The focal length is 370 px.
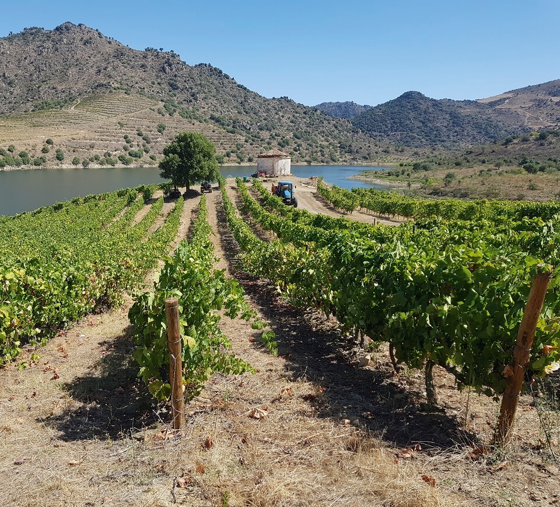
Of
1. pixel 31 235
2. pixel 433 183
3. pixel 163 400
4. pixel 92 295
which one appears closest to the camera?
pixel 163 400

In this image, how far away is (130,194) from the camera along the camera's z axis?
40.9m

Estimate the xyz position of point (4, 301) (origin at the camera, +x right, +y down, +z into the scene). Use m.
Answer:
(-4.65, 0.81, 6.28)

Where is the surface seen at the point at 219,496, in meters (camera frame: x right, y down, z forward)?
(-0.53, 2.15, 3.28)

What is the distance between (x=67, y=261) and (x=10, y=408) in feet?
14.8

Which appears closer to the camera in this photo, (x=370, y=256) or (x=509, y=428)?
(x=509, y=428)

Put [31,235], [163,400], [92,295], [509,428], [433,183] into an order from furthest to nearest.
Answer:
[433,183] > [31,235] > [92,295] > [163,400] > [509,428]

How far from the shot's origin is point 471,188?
49.0 meters

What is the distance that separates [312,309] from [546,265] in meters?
6.15

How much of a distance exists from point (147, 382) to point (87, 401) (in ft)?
2.78

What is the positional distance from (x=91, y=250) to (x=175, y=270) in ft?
24.3

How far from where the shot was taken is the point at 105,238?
16.7 metres

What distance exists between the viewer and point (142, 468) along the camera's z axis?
12.0 feet

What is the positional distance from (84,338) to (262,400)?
4.82 meters

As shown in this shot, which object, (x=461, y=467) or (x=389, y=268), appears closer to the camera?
(x=461, y=467)

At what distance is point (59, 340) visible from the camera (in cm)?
773

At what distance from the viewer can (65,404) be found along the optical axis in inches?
200

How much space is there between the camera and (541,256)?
7.53 m

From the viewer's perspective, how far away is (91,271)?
29.3 feet

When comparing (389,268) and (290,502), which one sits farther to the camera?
(389,268)

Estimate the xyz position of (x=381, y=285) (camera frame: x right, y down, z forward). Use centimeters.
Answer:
(151, 48, 555)

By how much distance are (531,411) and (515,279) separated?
1.72 meters

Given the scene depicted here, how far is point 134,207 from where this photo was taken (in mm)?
35812
